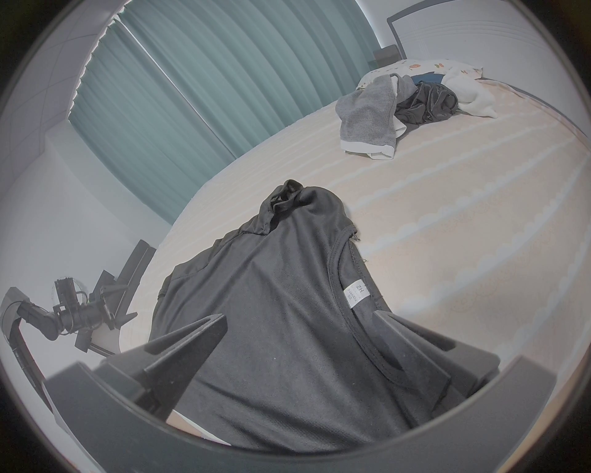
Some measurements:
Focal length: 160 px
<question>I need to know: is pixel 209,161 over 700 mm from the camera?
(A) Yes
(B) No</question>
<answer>A</answer>
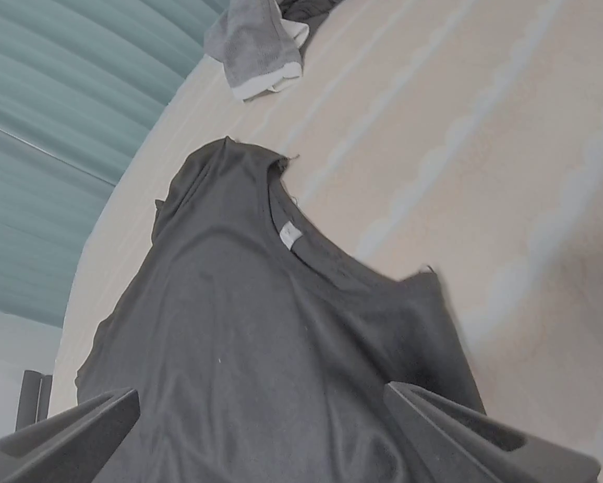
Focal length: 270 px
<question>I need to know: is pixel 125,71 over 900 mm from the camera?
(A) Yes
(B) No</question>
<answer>A</answer>
